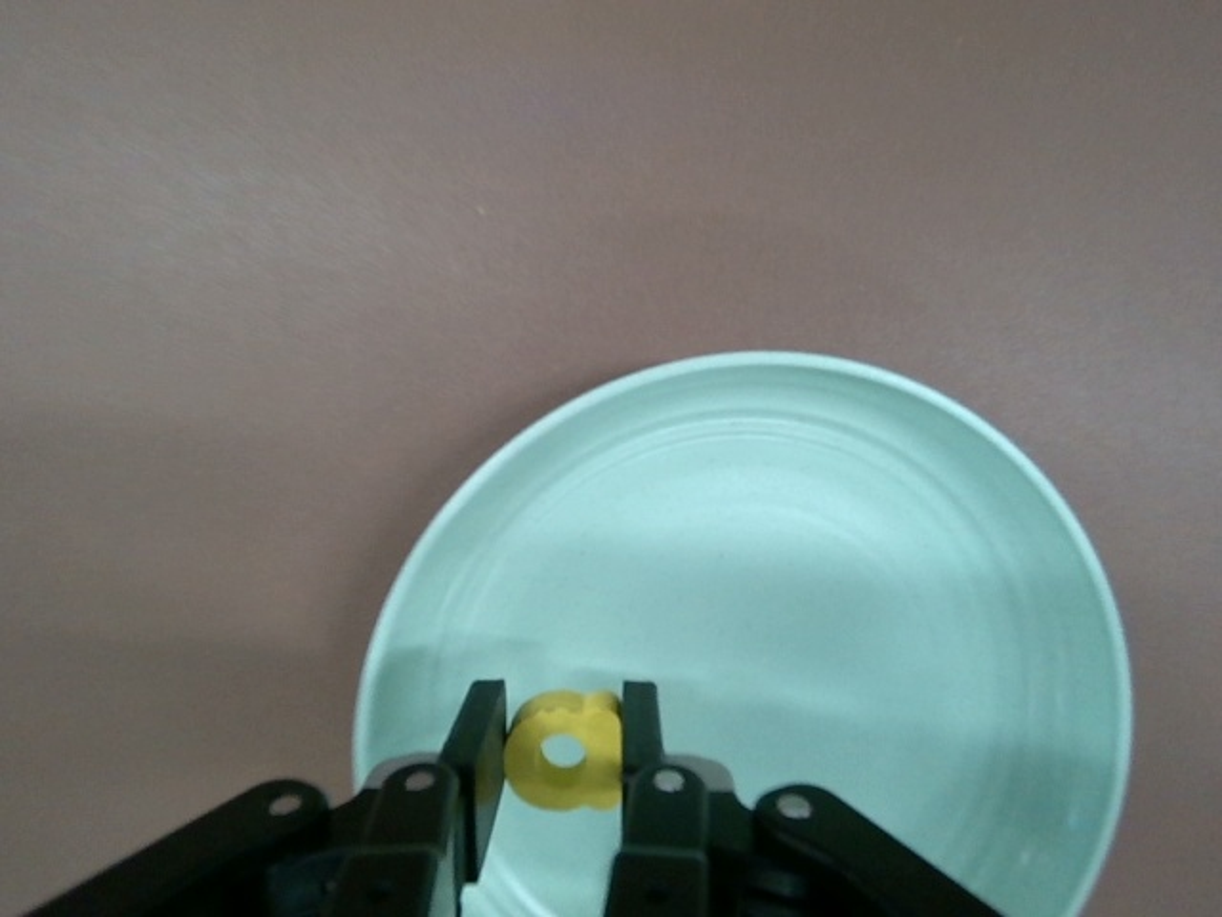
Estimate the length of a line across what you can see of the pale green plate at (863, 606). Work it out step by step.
Actual size ≈ 18.2 cm
Edges: (427, 531), (1127, 680)
Size in pixels = √((1127 - 427)² + (680 - 531)²) = 716 px
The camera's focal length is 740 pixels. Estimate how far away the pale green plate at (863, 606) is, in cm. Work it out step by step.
Depth = focal length × actual size / size in pixels = 740 × 18.2 / 716 = 18.8 cm
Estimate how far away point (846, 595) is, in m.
0.203
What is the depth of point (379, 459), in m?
0.198
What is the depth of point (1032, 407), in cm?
21.0
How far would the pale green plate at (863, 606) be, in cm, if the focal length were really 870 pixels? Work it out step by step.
Depth = focal length × actual size / size in pixels = 870 × 18.2 / 716 = 22.1 cm
